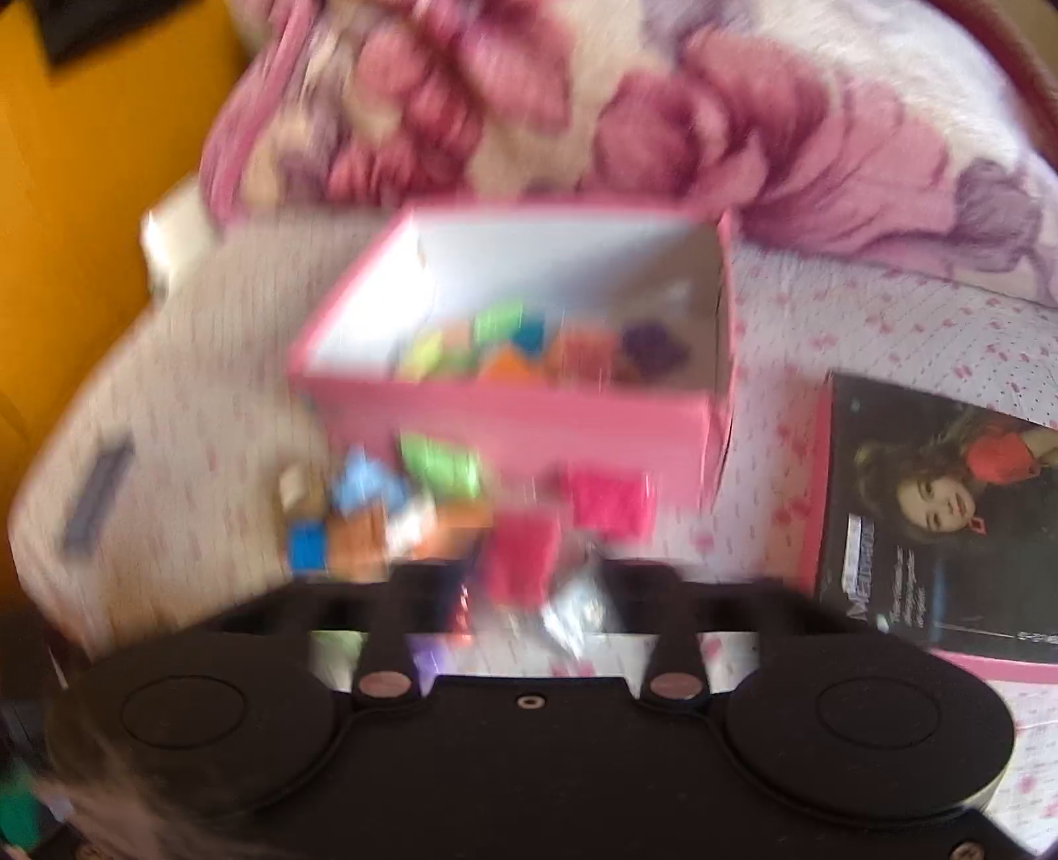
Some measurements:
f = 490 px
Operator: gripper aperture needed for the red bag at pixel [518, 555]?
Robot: 4.0 centimeters.
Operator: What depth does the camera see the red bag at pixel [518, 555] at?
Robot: 25.7 centimeters.
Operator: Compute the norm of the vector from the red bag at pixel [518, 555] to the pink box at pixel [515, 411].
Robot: 7.7 centimeters.
